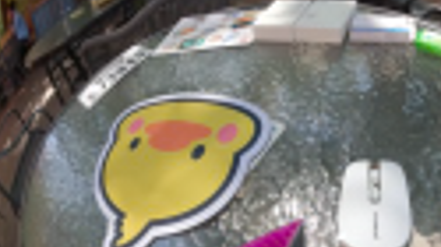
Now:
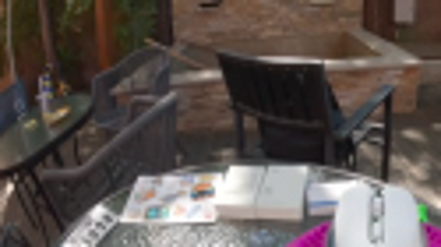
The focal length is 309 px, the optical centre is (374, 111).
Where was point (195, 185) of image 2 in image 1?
[238, 19]
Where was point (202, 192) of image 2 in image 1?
[243, 22]
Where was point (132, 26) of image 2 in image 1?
out of view
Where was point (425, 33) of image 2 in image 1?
out of view
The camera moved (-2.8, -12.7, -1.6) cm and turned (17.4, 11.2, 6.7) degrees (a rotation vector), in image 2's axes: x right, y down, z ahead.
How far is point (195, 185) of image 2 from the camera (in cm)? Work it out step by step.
Match in image 1: (238, 19)
Lens distortion: too large to triangulate
Estimated depth ~ 52.9 cm
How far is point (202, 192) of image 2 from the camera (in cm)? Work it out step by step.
Match in image 1: (243, 22)
Lens distortion: too large to triangulate
Estimated depth ~ 51.2 cm
